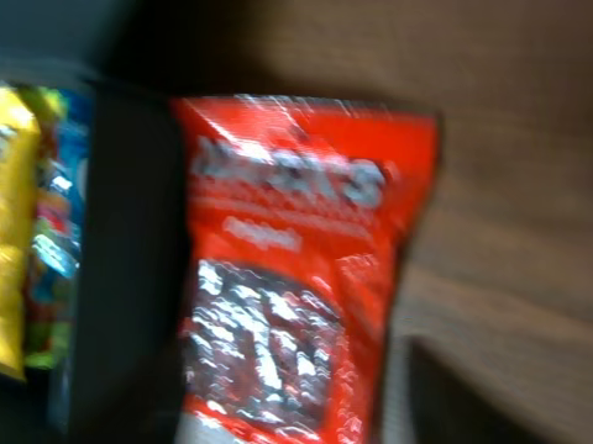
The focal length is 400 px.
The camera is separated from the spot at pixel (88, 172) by 15.2 cm.
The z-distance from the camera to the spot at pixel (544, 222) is 16.0 cm.
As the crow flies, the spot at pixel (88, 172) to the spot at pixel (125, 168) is 1.8 cm.
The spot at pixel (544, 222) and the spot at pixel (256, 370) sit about 13.6 cm from each other.
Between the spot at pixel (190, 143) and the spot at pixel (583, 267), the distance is 17.6 cm.
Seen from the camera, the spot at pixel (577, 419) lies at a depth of 16.1 cm.
